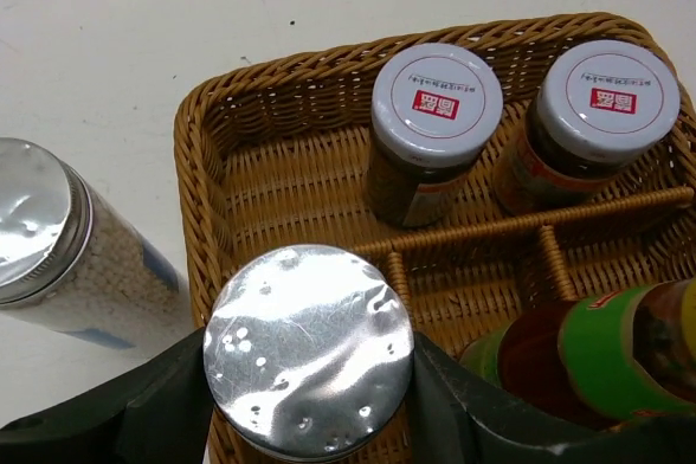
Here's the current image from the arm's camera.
Query: Is the grey-lidded jar at (47, 257) further left than the gripper is? True or false?
Result: True.
